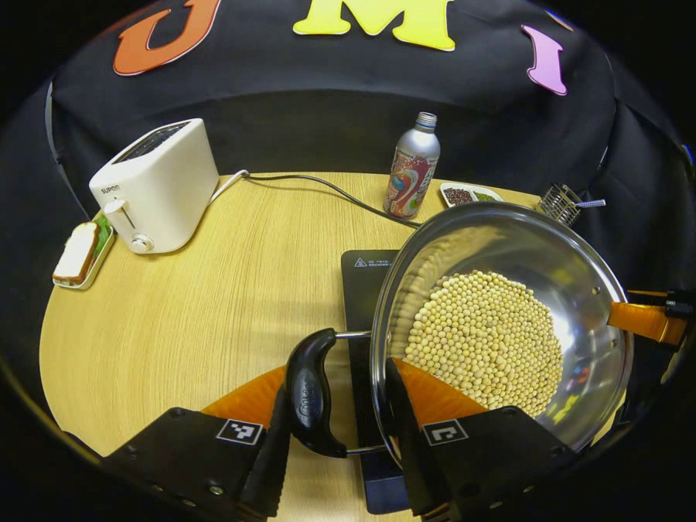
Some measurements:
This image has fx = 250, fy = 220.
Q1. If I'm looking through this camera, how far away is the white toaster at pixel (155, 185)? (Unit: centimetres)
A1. 21 centimetres

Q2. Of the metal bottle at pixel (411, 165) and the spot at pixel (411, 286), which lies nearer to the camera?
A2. The spot at pixel (411, 286)

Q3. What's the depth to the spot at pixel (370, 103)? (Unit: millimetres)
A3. 420 millimetres

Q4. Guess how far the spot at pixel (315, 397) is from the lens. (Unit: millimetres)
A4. 99 millimetres

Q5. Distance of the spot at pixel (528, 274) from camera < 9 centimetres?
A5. No

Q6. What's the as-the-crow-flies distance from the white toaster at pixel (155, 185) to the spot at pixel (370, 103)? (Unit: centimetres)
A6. 44 centimetres

